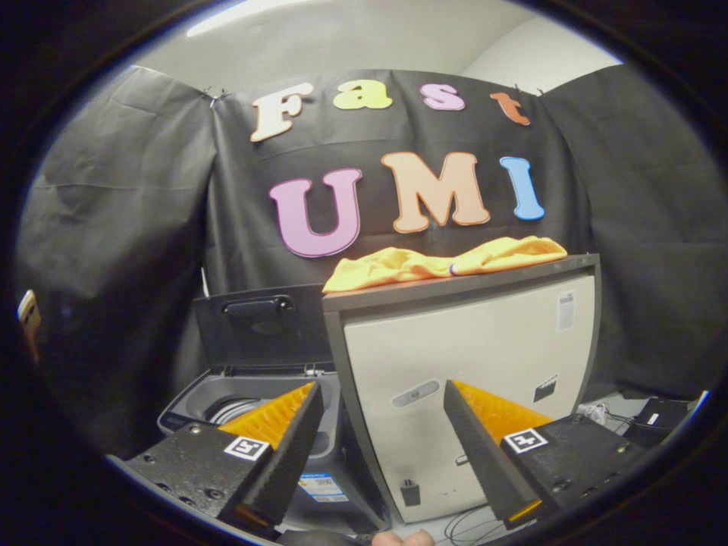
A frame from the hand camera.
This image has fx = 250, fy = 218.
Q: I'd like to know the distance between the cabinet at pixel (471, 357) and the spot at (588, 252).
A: 104.8 centimeters
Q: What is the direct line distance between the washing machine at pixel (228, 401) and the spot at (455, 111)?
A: 129.2 centimeters
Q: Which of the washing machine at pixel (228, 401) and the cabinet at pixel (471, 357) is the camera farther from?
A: the washing machine
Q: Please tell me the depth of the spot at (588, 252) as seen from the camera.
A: 76.4 centimeters
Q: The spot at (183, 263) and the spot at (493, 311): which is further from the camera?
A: the spot at (183, 263)
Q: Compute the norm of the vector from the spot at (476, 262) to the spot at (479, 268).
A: 1.1 centimeters
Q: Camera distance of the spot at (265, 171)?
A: 71.0 centimeters
